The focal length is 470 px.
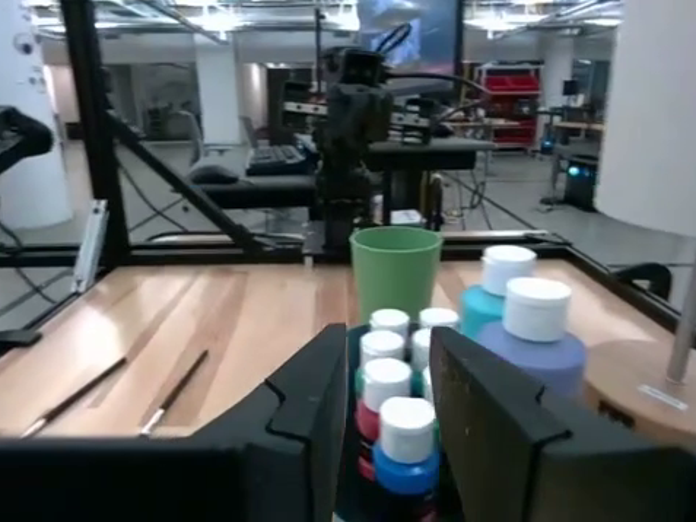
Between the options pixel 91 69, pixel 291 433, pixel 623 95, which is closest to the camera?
pixel 291 433

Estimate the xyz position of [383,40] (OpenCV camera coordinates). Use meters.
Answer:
(0.095, -0.602, 1.283)

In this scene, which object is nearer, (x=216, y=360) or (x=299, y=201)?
(x=216, y=360)

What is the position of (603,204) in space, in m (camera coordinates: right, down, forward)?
(0.188, -0.041, 0.347)

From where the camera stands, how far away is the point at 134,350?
49.4 centimetres

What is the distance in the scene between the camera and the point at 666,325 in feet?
1.790

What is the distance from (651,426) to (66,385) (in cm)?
49.0

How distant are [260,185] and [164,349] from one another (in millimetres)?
655

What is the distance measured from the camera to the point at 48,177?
11.322 feet

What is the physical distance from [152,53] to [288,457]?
4.924 meters

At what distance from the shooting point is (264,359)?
475mm

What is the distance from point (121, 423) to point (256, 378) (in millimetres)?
118

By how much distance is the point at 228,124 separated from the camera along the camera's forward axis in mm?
4477

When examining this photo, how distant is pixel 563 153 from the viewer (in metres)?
4.523

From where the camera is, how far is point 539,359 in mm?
207

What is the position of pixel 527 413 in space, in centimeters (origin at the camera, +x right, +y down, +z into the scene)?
(2.5, 2.1, 6.6)

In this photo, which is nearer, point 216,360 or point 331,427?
point 331,427

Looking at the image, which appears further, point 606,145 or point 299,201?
point 299,201

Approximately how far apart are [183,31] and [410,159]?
3.807m

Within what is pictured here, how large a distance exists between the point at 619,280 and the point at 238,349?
0.519 meters

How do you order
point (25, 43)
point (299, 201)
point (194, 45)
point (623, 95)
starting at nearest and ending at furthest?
1. point (623, 95)
2. point (299, 201)
3. point (25, 43)
4. point (194, 45)

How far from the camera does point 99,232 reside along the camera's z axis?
2.310 ft

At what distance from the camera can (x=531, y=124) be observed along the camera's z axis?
5009 millimetres
